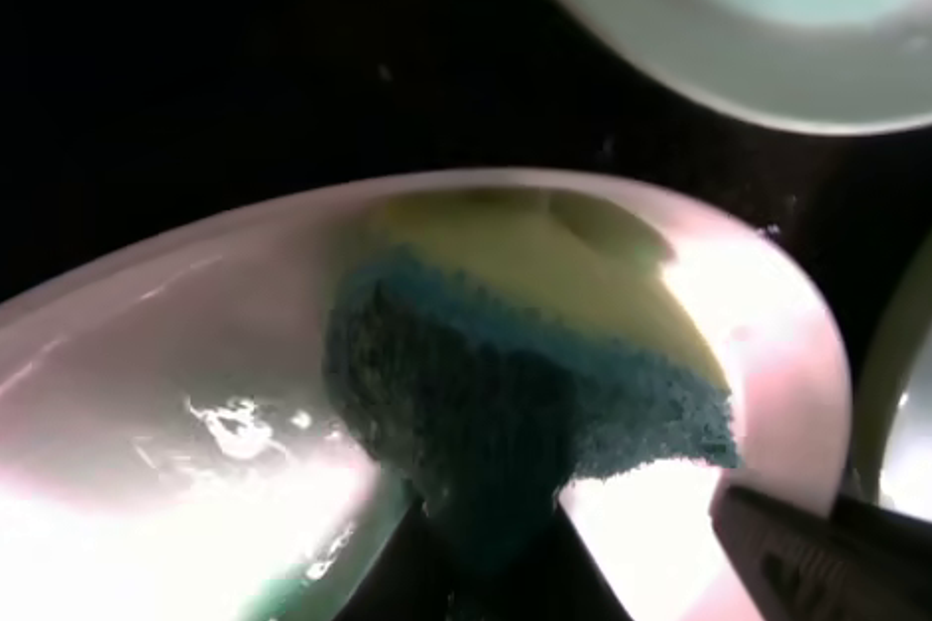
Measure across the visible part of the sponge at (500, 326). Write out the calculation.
Physical size: about 4.5 cm
Edges: (441, 193), (569, 479)
Size in pixels = sqrt((569 - 441)^2 + (479 - 193)^2) = 313 px
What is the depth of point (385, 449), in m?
0.092
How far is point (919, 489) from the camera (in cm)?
17.8
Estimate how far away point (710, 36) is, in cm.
9.5
